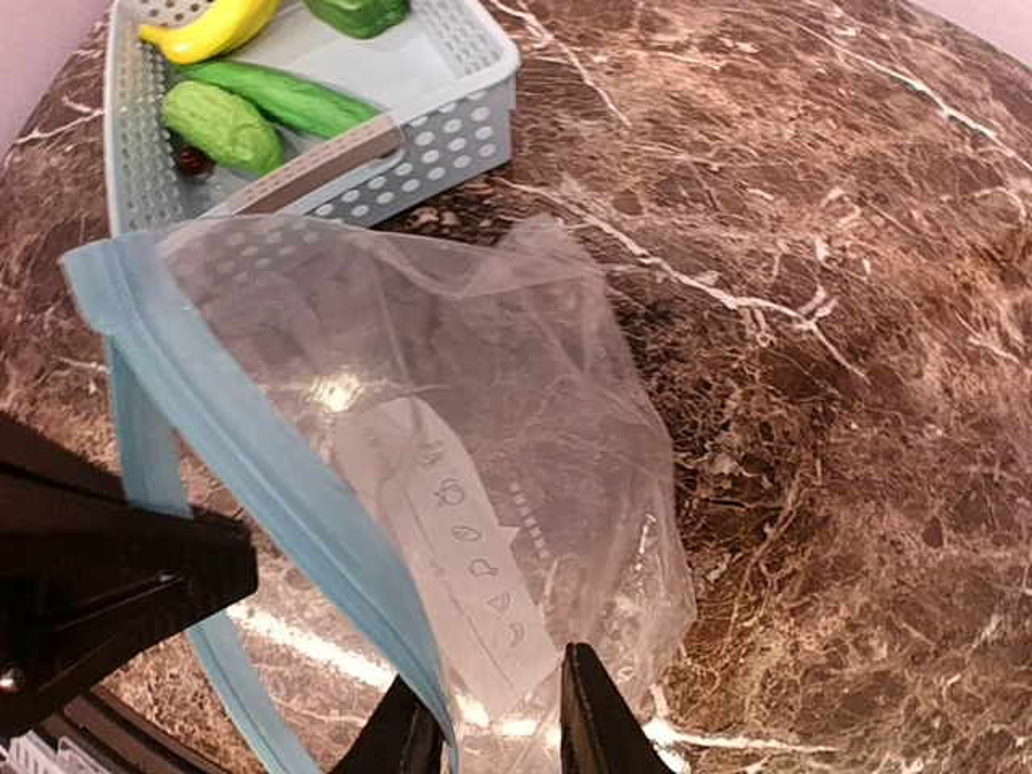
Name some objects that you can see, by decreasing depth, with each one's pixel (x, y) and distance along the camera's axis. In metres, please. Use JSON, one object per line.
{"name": "gray plastic basket", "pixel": [442, 79], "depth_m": 0.312}
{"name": "yellow banana", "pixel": [228, 24], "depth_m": 0.295}
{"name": "green cucumber", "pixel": [303, 107], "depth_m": 0.285}
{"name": "green cucumber", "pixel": [231, 131], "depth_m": 0.275}

